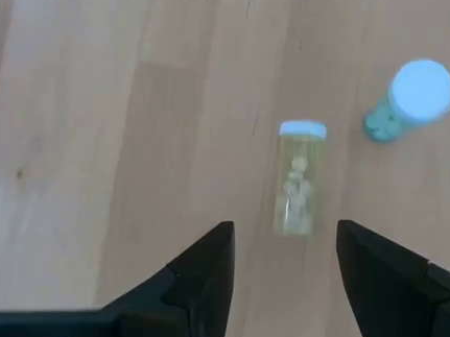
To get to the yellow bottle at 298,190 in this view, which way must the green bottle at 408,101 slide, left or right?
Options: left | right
left

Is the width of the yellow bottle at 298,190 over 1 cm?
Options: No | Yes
Yes

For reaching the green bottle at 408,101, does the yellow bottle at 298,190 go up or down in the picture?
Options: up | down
up

